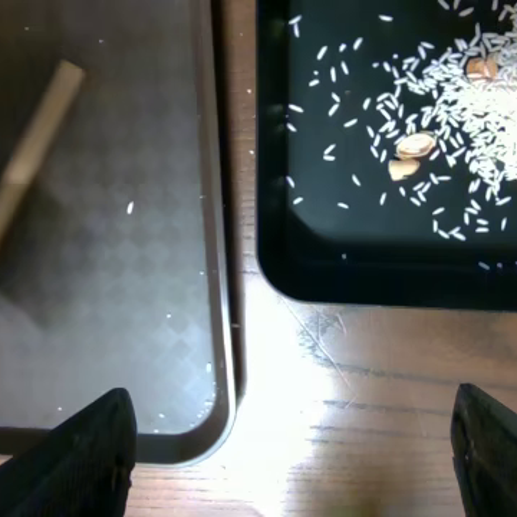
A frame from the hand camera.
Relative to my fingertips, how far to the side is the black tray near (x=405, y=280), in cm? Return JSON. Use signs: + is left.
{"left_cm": -6.4}

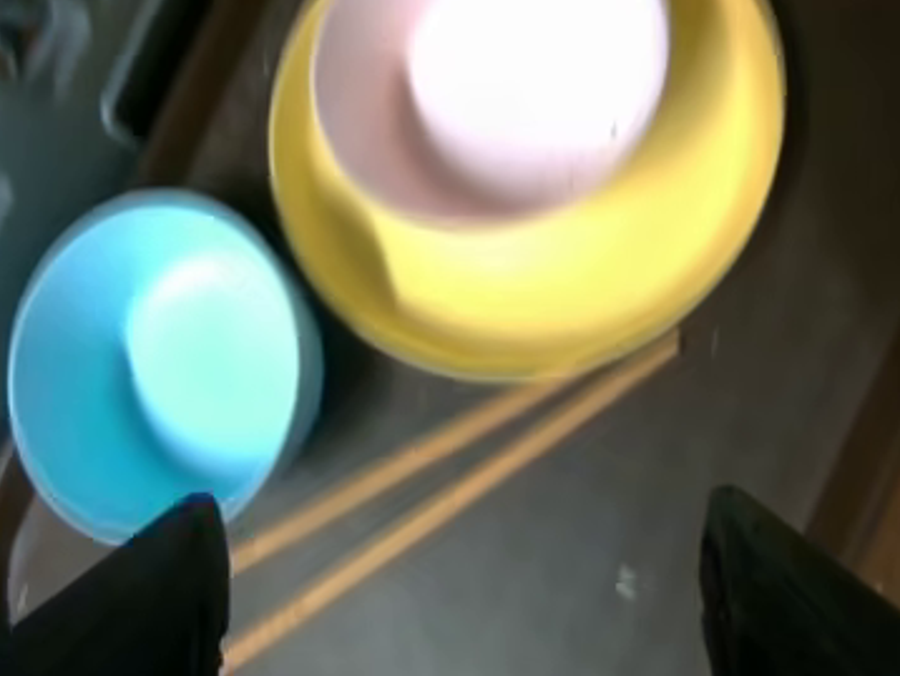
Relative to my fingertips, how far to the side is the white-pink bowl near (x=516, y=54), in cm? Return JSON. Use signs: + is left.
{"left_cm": -2.4}

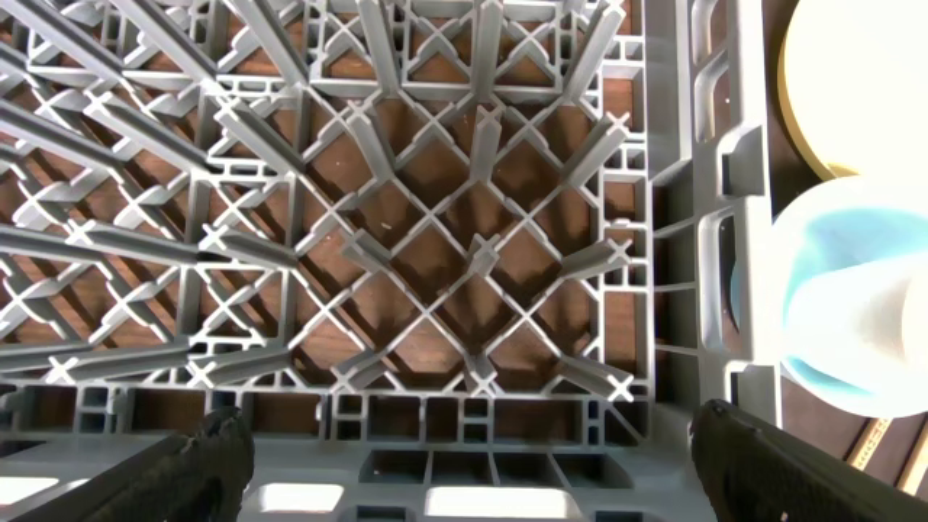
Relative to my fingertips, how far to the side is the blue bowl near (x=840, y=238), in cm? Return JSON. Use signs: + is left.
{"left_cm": -20.2}

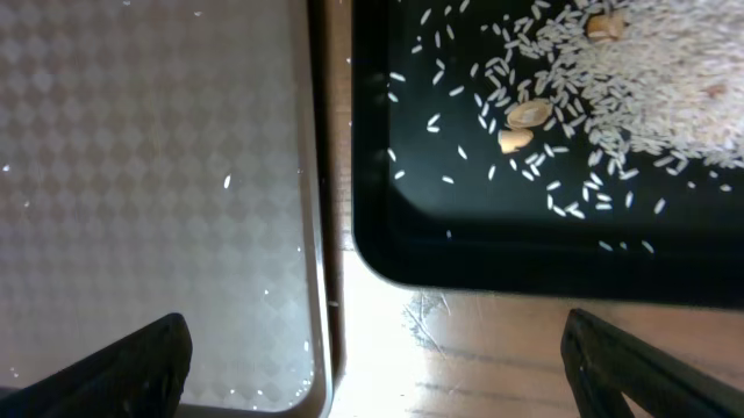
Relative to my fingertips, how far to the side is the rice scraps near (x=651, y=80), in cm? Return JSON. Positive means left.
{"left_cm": -12.3}

